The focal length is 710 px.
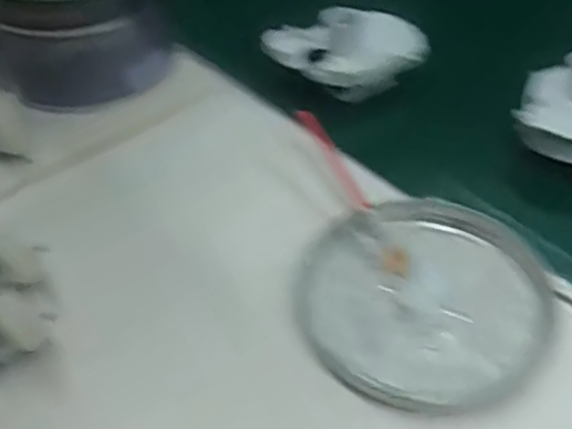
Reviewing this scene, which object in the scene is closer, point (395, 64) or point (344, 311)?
point (344, 311)

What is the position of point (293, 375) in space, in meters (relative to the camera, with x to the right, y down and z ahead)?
(0.006, 0.130, 0.576)

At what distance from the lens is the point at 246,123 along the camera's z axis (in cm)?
47.5

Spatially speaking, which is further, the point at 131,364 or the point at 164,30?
the point at 131,364

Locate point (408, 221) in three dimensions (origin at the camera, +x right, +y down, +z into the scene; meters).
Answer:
(0.071, 0.004, 0.406)

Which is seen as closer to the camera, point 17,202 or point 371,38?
point 17,202

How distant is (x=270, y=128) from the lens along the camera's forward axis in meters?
0.481

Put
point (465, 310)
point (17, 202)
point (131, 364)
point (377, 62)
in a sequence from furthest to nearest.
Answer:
point (131, 364), point (377, 62), point (17, 202), point (465, 310)

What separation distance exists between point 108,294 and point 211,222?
0.309 ft

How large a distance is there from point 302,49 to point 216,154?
0.094 meters

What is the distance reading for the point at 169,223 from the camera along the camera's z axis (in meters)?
0.513

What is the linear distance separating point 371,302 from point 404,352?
0.034m

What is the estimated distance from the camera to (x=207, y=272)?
0.542 meters

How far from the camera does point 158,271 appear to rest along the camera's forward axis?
53.2 centimetres

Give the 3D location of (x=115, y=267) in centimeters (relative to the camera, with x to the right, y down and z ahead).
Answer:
(-12.3, 3.8, 52.0)

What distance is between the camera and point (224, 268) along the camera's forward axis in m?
0.543

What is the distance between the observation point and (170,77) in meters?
0.508

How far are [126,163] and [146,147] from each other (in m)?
0.016

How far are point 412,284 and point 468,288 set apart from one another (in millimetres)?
31

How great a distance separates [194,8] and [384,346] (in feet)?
0.946

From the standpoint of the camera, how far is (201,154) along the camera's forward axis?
0.481 meters

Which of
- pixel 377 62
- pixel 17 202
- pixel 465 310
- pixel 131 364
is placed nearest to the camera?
pixel 465 310

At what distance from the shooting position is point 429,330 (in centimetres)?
36.3
